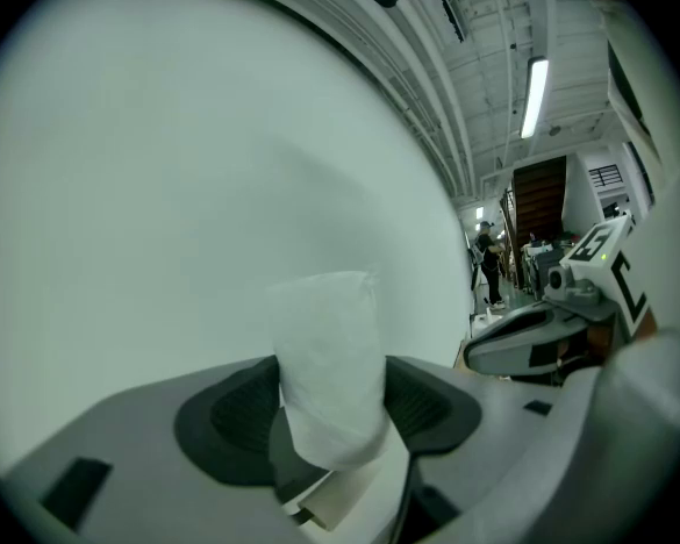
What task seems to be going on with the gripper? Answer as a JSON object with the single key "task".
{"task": "holding a white object between the gripper's fingers"}
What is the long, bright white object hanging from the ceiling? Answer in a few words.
A ceiling light
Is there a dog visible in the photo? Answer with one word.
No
For the spot at pixel (308, 180) and the spot located at (327, 360), whose distance to the camera is larger? Tell me briefly.
The spot at pixel (308, 180), it's more distant.
